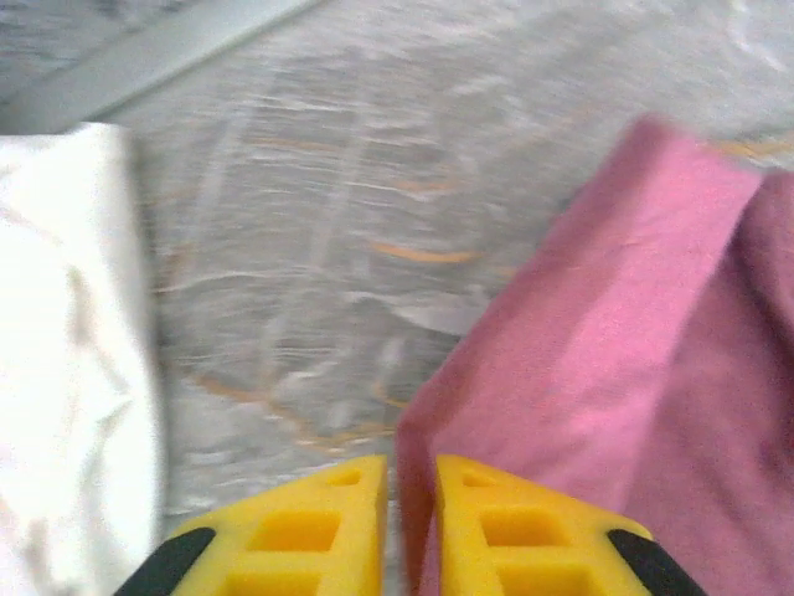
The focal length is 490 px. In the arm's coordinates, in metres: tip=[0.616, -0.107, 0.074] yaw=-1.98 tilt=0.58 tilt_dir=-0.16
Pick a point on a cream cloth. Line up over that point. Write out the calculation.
Cream cloth: pixel (62, 373)
Where the gripper would land: (435, 441)
Error right in the image ≈ -0.103 m
Error up in the image ≈ 0.020 m
Image right, in the arm's axes = (cos(yaw), sin(yaw)) = (cos(-1.98), sin(-1.98)) = (-0.398, -0.917)
Image up, in the arm's axes = (-sin(yaw), cos(yaw)) = (0.917, -0.398)
Move = error right × image right + error up × image up = -0.103 × (-0.398, -0.917) + 0.020 × (0.917, -0.398) = (0.059, 0.086) m
Target = tip + move = (0.616, -0.107) + (0.059, 0.086) = (0.675, -0.021) m
Length of the move = √(0.059² + 0.086²) = 0.104 m
Lined up to begin with (within 0.02 m)? 0.104 ≥ 0.02, so no
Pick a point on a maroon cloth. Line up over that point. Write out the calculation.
Maroon cloth: pixel (583, 373)
Where the gripper would land: (435, 441)
Error right in the image ≈ 0.033 m
Error up in the image ≈ 0.021 m
Image right, in the arm's axes = (cos(yaw), sin(yaw)) = (cos(-1.98), sin(-1.98)) = (-0.398, -0.917)
Image up, in the arm's axes = (-sin(yaw), cos(yaw)) = (0.917, -0.398)
Move = error right × image right + error up × image up = 0.033 × (-0.398, -0.917) + 0.021 × (0.917, -0.398) = (0.006, -0.039) m
Target = tip + move = (0.616, -0.107) + (0.006, -0.039) = (0.622, -0.146) m
Length of the move = √(0.006² + (-0.039)²) = 0.039 m
Lined up to begin with (within 0.02 m)? 0.039 ≥ 0.02, so no
